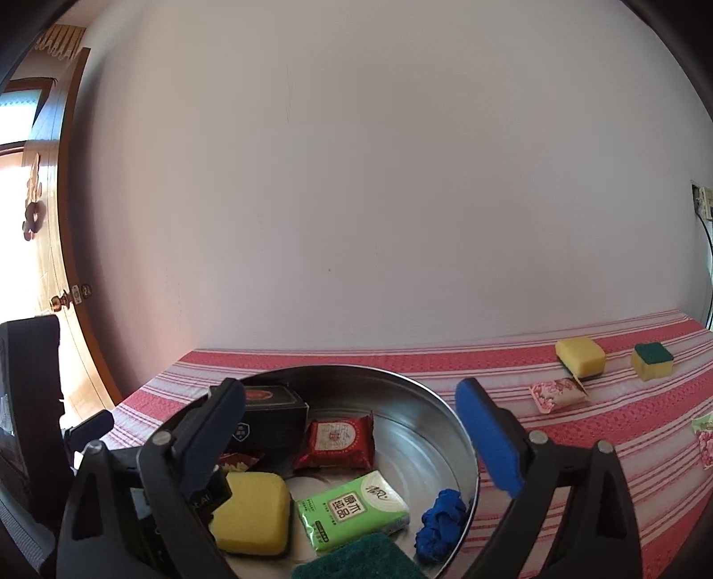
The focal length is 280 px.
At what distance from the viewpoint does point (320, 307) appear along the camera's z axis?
454 millimetres

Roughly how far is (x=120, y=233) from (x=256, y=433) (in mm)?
677

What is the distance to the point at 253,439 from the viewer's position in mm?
220

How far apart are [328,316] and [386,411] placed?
0.753 feet

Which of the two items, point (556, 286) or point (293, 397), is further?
point (556, 286)

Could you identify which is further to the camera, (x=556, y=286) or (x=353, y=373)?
(x=556, y=286)

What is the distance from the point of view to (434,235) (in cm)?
37.5

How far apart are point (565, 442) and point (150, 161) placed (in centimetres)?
83.9

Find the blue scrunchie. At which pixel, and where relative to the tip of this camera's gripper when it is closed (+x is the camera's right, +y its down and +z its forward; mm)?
(440,519), offset (53, 90, -11)

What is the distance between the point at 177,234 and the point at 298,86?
0.373m

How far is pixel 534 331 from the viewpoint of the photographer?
37.9 centimetres

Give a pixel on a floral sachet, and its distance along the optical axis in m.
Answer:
(559, 393), 0.210 m

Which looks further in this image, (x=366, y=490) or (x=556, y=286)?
(x=556, y=286)

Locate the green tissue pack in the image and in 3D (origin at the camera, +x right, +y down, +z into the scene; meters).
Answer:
(351,509), at (0.002, 0.137, 0.147)

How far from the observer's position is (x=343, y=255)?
41.6 cm

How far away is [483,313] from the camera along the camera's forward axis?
393 mm

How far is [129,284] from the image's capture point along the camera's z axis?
56.6cm

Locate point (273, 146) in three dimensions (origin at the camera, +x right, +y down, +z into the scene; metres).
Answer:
(-0.121, -0.256, 0.381)

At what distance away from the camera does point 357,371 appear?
26.3 cm

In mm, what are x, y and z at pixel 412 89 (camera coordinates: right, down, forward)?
(94, -316, 304)

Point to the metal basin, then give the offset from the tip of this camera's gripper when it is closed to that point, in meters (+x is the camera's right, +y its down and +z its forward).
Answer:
(445, 414), offset (0.074, 0.048, 0.061)

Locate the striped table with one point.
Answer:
(624, 419)
